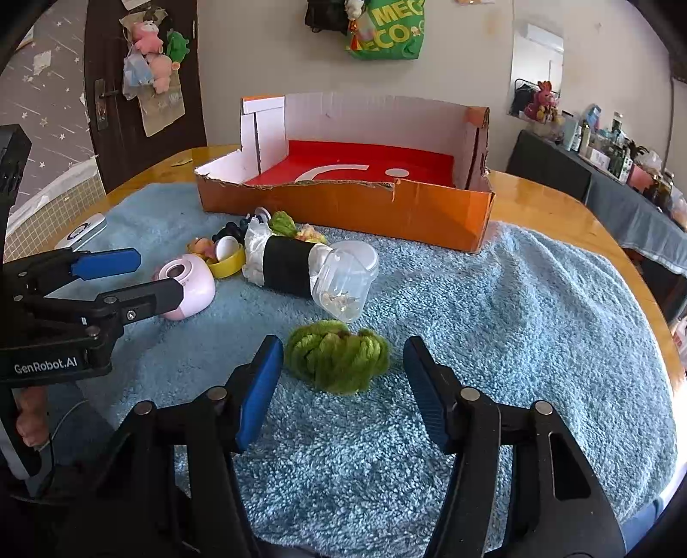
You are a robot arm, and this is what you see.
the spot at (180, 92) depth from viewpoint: 105 cm
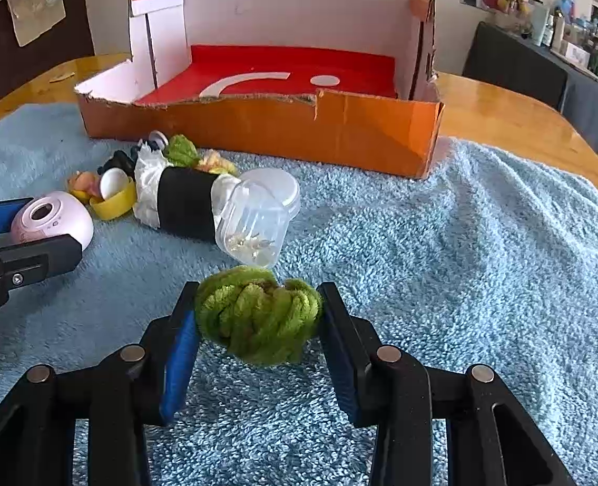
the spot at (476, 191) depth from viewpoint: 19 cm
